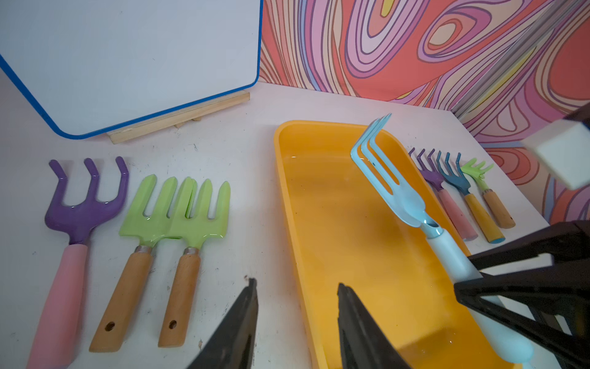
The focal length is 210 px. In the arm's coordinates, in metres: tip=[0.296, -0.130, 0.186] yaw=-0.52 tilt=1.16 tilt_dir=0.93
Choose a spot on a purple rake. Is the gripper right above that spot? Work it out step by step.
Purple rake: pixel (86, 204)
Where the gripper would land: (252, 332)
Offset right in the image ≈ -0.214 m
Offset up in the image ≈ 0.115 m
Image right, in the arm's axes = (cos(yaw), sin(yaw)) = (cos(-0.52), sin(-0.52)) = (0.868, -0.497)
Image up, in the arm's axes = (-sin(yaw), cos(yaw)) = (0.497, 0.868)
Move = offset right × image right + offset up × image up = -0.214 × (0.868, -0.497) + 0.115 × (0.497, 0.868) = (-0.129, 0.206) m
Target = tip + move = (0.296, -0.130) + (-0.129, 0.206) = (0.167, 0.076) m
Distance to move = √((-0.129)² + 0.206²) = 0.243 m
Lined up (within 0.02 m)? 0.243 ≥ 0.02, so no
